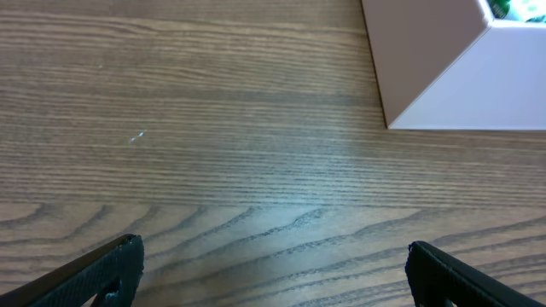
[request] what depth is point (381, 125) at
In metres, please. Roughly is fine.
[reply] 0.22
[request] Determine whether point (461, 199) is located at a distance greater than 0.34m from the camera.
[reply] no
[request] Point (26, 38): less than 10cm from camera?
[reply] no
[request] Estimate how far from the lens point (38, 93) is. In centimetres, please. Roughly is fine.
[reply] 20
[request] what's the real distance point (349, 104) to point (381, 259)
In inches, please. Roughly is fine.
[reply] 5
